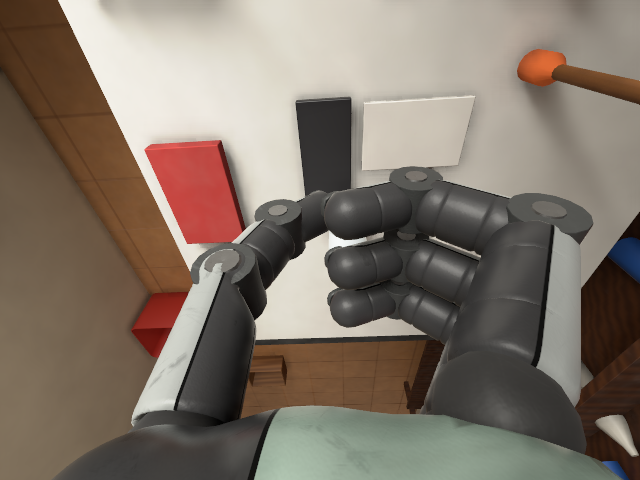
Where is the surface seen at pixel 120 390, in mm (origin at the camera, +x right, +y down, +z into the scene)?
(-1149, 867, 1638)

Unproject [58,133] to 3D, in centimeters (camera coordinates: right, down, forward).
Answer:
(-116.1, -47.3, 126.3)

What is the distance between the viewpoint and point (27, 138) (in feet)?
3.908

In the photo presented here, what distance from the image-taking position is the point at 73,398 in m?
1.346

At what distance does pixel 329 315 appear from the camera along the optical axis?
0.693m

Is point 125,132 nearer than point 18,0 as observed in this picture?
Yes

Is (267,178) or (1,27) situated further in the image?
(1,27)

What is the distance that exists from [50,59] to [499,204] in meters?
1.629

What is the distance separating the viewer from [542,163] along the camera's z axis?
1.469 ft

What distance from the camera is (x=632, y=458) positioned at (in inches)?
28.79

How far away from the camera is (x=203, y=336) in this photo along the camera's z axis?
71 mm

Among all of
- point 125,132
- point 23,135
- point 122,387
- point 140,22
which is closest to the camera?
point 140,22

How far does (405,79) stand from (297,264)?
37.3 cm

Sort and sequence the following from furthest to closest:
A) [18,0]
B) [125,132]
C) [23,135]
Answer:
[23,135], [18,0], [125,132]

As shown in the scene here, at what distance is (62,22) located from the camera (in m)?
1.017

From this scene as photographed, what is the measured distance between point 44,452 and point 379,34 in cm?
189.4

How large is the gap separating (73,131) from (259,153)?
52.51 inches

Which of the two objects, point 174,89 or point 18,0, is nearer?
point 174,89

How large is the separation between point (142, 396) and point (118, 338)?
200.9 centimetres

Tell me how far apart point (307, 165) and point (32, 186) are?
1.424m

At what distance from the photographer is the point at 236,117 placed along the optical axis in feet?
1.334

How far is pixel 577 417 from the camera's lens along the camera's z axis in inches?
1.47

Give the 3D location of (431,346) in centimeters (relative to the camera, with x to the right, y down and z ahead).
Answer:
(75.1, 71.7, 191.5)
